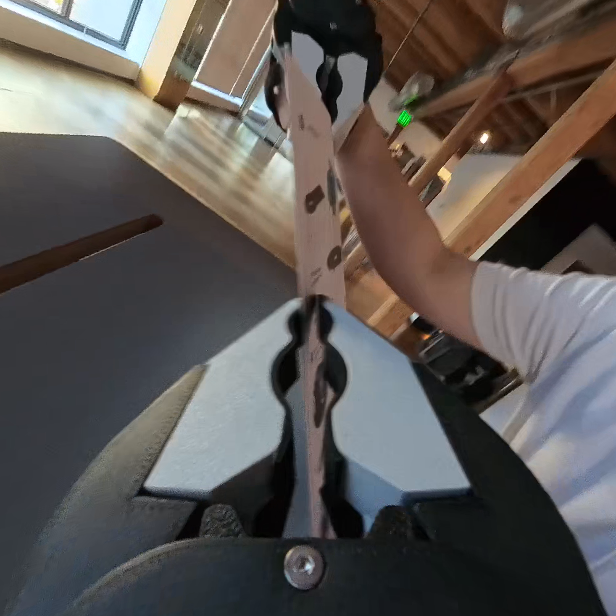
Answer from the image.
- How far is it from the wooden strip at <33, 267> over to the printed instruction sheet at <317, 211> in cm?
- Around 26.8 cm.
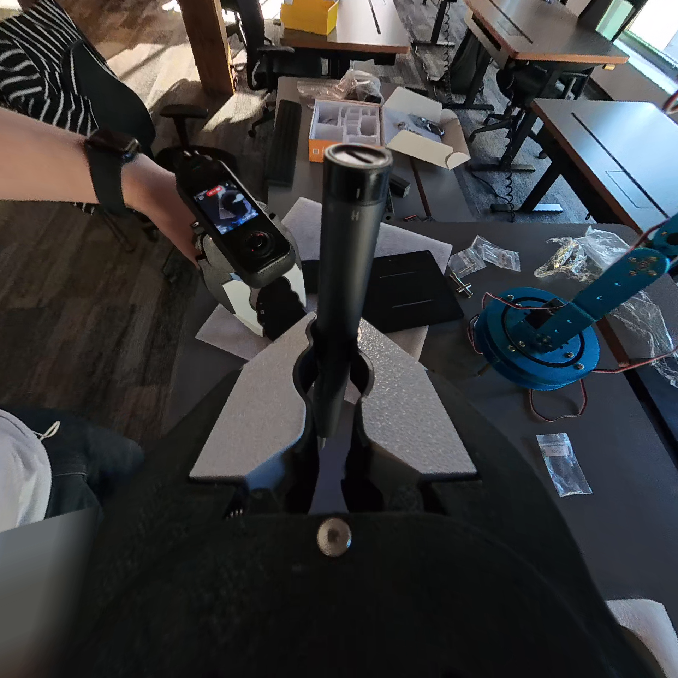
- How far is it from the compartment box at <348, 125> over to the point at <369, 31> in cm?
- Around 113.7 cm.
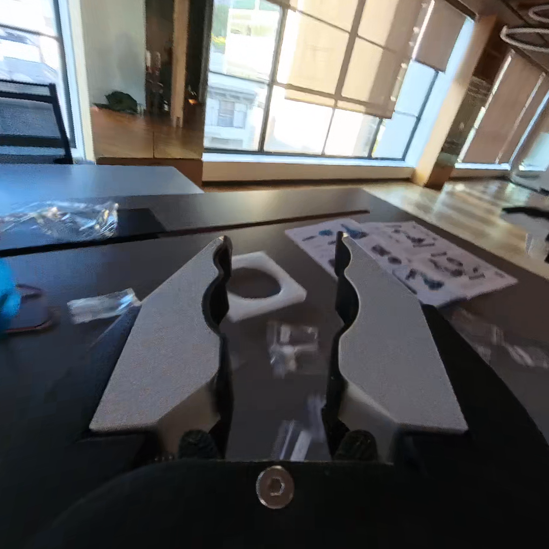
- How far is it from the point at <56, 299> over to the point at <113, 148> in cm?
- Around 277.0 cm.
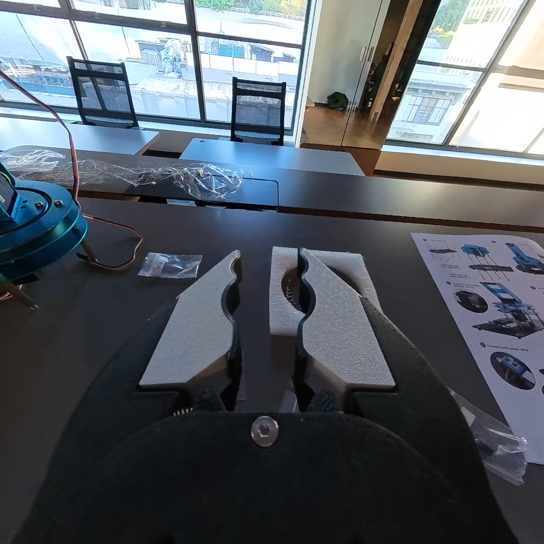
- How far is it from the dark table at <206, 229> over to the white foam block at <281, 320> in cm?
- Around 18.4 cm.
